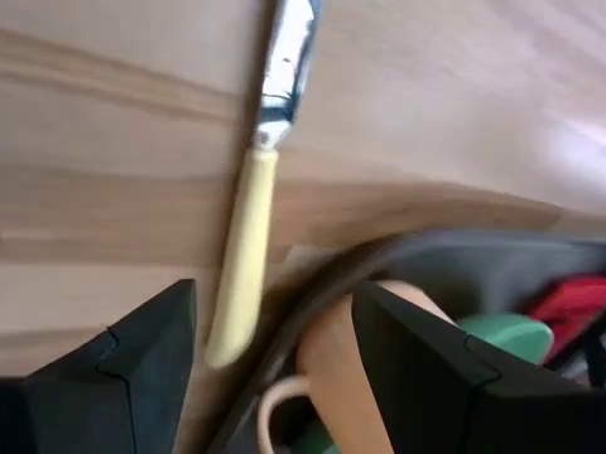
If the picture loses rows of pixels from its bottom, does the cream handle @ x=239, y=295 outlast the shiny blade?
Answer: no
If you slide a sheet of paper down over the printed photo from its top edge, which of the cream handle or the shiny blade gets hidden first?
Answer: the shiny blade
